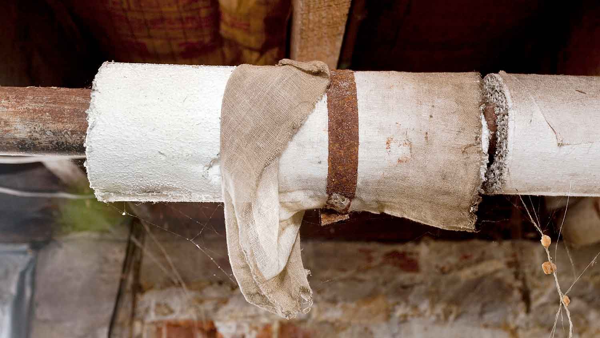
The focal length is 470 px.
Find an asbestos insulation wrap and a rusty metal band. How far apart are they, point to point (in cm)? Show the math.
Asbestos insulation wrap: at (290, 153), depth ≈ 39.0 cm
Rusty metal band: at (342, 140), depth ≈ 38.9 cm
Offset across the image ≈ 4.5 cm
Depth offset = 39.0 − 38.9 = 0.1 cm
Distance = √(offset across the image² + depth offset²) = √(4.5² + 0.1²) = 4.5 cm
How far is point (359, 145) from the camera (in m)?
0.390
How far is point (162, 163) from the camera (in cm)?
40.1
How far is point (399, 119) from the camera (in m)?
0.394
